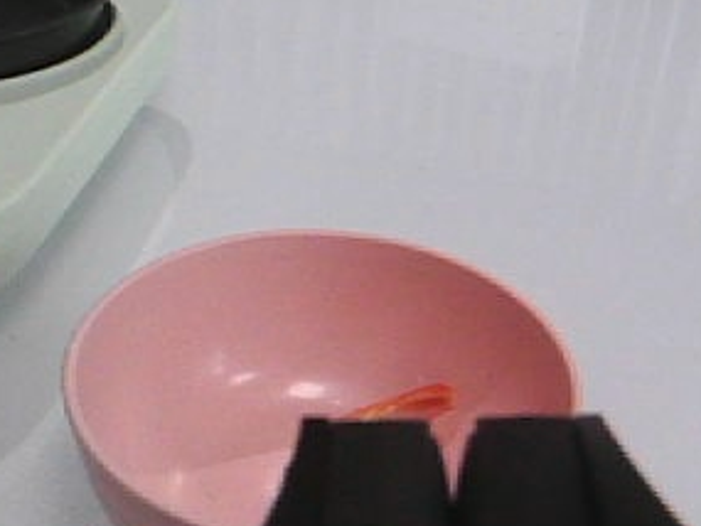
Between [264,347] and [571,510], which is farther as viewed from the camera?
[264,347]

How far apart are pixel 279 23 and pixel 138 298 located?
1.211 feet

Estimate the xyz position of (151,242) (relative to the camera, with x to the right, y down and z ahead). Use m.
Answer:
(-0.076, -0.008, 0.470)

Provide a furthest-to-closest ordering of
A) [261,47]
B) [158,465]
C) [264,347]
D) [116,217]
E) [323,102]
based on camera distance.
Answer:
[261,47] → [323,102] → [116,217] → [264,347] → [158,465]

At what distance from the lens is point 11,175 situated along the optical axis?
0.384m

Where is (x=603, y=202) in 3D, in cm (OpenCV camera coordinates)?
(11.3, -2.7, 53.4)

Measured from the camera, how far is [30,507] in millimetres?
350

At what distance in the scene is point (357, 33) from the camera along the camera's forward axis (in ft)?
2.216

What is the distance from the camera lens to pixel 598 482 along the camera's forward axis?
0.099 m

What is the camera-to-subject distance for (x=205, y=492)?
34.7 centimetres

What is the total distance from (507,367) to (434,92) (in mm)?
290

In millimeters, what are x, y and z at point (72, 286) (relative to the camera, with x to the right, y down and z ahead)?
(-98, 8, 439)

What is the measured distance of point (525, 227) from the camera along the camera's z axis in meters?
0.508

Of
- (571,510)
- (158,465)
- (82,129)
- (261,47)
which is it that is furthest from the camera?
(261,47)

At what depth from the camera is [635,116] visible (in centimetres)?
61.5

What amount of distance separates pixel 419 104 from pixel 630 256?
0.157 meters

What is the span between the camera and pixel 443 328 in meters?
0.367

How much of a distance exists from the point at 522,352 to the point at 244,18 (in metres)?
0.383

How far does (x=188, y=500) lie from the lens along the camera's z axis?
0.343 metres

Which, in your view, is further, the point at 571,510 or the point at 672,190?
the point at 672,190

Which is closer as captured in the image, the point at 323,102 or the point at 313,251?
the point at 313,251

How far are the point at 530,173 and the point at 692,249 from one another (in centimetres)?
8.5
